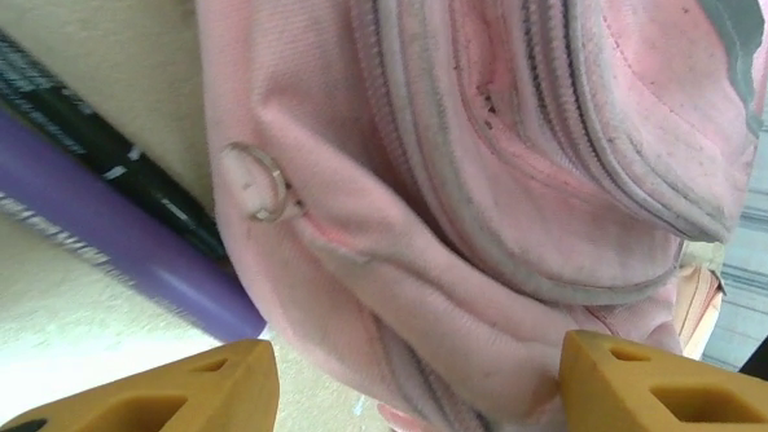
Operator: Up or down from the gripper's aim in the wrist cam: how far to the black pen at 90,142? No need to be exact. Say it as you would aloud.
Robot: three centimetres up
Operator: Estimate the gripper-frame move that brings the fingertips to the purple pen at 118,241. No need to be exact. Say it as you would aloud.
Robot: six centimetres left, then one centimetre up, then two centimetres forward
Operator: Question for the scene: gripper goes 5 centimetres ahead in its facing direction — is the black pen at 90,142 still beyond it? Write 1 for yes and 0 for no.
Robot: 0
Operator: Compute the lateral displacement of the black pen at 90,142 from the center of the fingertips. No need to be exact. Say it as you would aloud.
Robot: seven centimetres left
